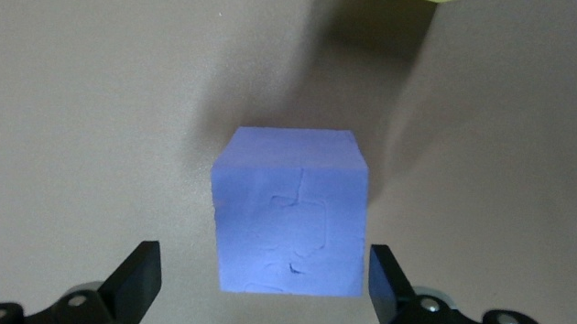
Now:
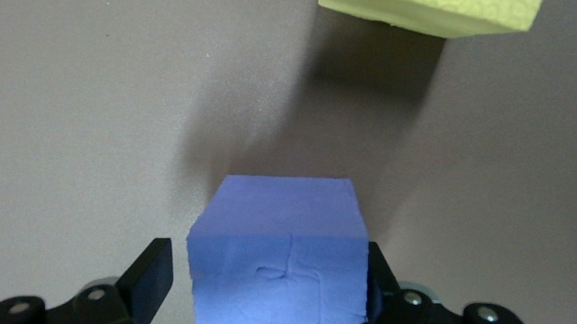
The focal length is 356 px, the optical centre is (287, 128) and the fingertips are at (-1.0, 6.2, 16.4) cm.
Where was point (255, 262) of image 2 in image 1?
[270, 192]
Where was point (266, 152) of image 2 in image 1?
[274, 107]
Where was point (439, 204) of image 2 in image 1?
[429, 155]
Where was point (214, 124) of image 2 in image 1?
[226, 79]
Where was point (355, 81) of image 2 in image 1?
[355, 41]
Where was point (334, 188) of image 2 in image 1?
[337, 136]
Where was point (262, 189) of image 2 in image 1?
[272, 137]
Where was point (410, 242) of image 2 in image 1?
[404, 189]
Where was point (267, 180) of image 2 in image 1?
[277, 131]
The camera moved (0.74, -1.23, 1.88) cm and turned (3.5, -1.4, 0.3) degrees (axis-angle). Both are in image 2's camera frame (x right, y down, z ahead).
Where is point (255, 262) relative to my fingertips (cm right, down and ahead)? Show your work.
In image 1: (270, 192)
Lens distortion: small
Corrected for the turn = (270, 192) rotated by (-3.5, 1.4, -0.3) degrees = (279, 215)
Shift in y = 215 - 262 = -47 px
Pixels from centre = 215 - 128 = 87 px
Depth = (focal length × move down - pixels from centre × move ahead) / shift = (356 × (-1.23) - 87 × 1.88) / (-47) = (-437.88 - 163.56) / (-47) = -601.44 / (-47) = 12.8 cm
Right of the camera = (x - centre x) × depth / focal length = (255 - 287) × 12.8 / 356 = -1.2 cm
Down from the camera = (y - centre y) × depth / focal length = (262 - 128) × 12.8 / 356 = 4.8 cm
From the fingertips = (right, down, depth) - fingertips = (-1.2, 4.8, 12.8) - (-1.0, 6.2, 16.4) = (-0.2, -1.4, -3.6) cm
Between the fingers? maybe
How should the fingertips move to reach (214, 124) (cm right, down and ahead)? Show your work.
In image 1: (226, 79)
Lens distortion: small
Corrected for the turn = (226, 79) rotated by (-3.5, 1.4, -0.3) degrees = (235, 101)
Shift in y = 101 - 124 = -23 px
Pixels from centre = 101 - 128 = -27 px
Depth = (focal length × move down - pixels from centre × move ahead) / shift = (356 × (-1.23) - (-27) × 1.88) / (-23) = (-437.88 - (-50.76)) / (-23) = -387.12 / (-23) = 16.8 cm
Right of the camera = (x - centre x) × depth / focal length = (214 - 287) × 16.8 / 356 = -3.4 cm
Down from the camera = (y - centre y) × depth / focal length = (124 - 128) × 16.8 / 356 = -0.2 cm
From the fingertips = (right, down, depth) - fingertips = (-3.4, -0.2, 16.8) - (-1.0, 6.2, 16.4) = (-2.4, -6.4, 0.4) cm
Between the fingers? no
